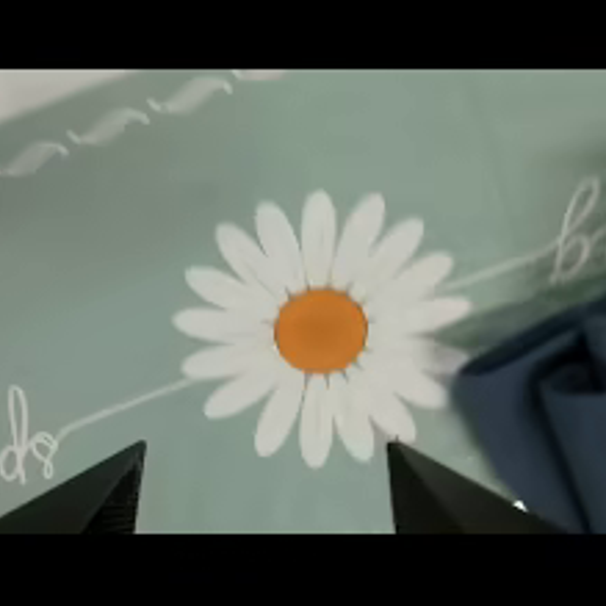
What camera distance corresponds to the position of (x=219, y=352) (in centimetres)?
27.4

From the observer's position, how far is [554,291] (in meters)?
0.281

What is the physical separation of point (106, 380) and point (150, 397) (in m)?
0.021

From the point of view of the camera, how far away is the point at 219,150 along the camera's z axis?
26.7cm

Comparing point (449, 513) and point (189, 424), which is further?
point (189, 424)

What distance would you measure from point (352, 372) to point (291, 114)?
0.113 meters

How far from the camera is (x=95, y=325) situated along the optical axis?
0.890 feet

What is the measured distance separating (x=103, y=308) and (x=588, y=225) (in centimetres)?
20.9

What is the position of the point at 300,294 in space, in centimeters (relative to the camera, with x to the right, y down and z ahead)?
(-0.1, -0.3, 26.9)

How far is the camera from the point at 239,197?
26.8cm

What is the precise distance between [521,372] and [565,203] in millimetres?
74

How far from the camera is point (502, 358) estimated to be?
0.895ft

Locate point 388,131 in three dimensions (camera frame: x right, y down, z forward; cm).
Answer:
(3.5, -7.1, 27.1)

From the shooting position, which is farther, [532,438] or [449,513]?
[532,438]

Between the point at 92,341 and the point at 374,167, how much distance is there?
0.468ft

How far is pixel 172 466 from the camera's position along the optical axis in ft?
0.927

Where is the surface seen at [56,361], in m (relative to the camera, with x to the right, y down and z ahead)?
(-0.109, 0.026, 0.274)

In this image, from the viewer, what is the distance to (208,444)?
282 mm

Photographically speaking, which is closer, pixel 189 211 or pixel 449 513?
pixel 449 513

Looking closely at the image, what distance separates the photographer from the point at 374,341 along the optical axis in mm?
280

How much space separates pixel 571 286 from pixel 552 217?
31 mm
